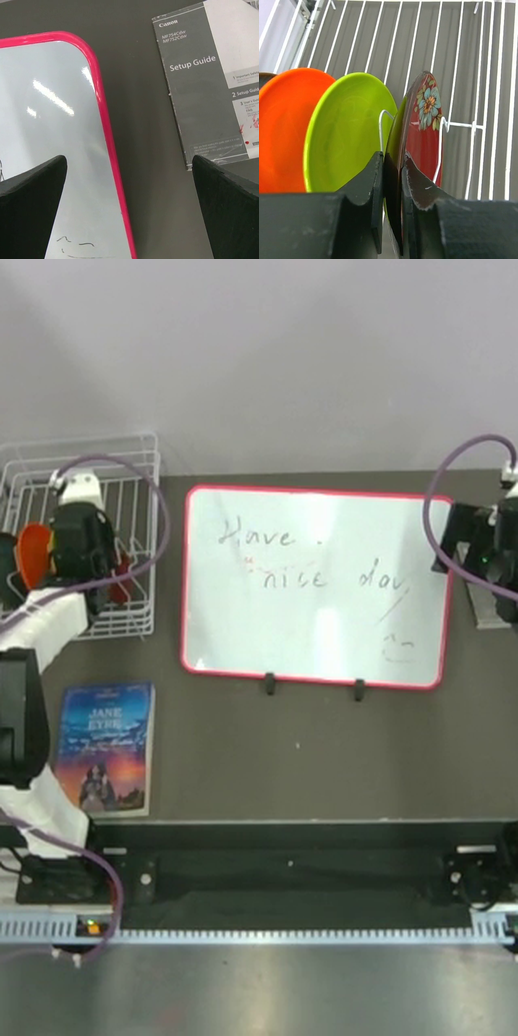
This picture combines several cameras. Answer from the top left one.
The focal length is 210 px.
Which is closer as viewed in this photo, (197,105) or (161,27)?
(197,105)

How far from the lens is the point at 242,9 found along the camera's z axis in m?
0.323

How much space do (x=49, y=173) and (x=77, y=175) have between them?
83 mm

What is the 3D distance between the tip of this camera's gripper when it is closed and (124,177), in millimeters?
184

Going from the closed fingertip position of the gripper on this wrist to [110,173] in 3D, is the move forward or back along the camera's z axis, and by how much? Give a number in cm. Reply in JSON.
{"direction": "forward", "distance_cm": 4.2}

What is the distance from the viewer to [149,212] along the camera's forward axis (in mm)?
309

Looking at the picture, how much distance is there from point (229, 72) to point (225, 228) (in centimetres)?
27.7

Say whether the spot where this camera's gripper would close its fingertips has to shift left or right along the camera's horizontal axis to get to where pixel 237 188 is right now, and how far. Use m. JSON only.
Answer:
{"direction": "right", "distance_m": 0.046}

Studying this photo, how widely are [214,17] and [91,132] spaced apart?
29.2cm

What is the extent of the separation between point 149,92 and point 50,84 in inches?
8.07

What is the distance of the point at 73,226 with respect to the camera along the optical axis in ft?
0.775

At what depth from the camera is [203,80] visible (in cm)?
32.1

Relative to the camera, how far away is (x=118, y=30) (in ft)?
1.217

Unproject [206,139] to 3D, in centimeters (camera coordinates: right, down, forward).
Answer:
(11.3, 1.4, 30.7)

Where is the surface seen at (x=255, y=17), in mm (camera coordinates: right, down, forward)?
(193, -171, 317)

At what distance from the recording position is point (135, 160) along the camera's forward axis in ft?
1.070

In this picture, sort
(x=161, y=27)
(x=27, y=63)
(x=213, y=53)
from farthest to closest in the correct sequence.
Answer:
(x=161, y=27) → (x=213, y=53) → (x=27, y=63)

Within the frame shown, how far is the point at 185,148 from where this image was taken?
1.021ft

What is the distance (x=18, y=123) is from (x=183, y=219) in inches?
9.78

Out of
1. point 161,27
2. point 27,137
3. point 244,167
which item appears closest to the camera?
point 27,137

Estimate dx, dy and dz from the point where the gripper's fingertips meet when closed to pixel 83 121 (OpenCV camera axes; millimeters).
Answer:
(-36, -28, 20)

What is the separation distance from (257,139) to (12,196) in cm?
31.0

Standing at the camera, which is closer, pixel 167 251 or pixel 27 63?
pixel 27 63

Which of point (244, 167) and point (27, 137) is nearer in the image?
point (27, 137)

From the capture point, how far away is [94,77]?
15.1 cm

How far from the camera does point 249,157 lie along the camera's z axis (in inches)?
11.54

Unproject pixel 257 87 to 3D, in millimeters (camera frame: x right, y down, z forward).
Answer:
(188, -62, 303)
